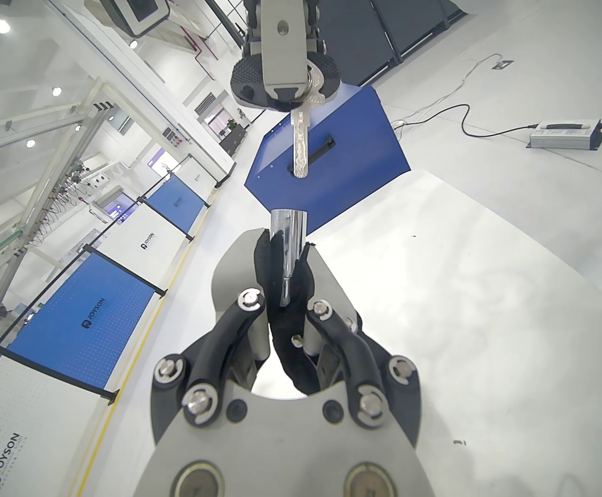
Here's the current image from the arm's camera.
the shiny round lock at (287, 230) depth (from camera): 4.4 in.
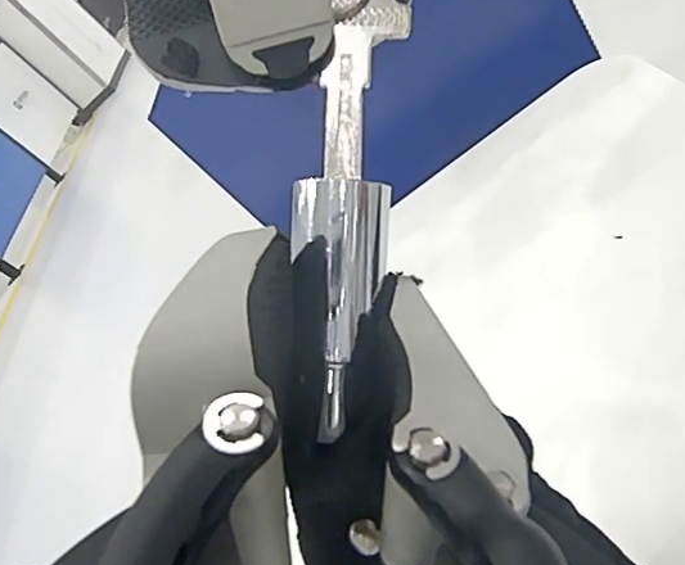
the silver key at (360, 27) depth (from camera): 4.9 in.
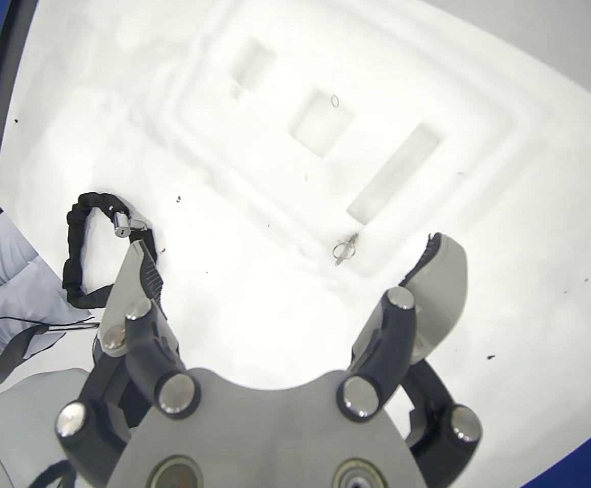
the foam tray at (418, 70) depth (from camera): 7.7 in.
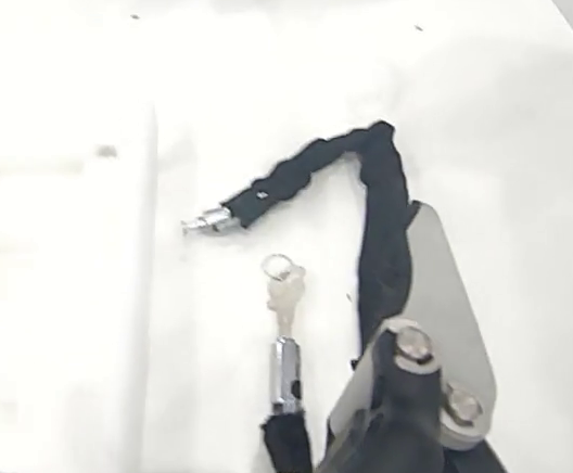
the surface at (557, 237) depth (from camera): 15.4 in.
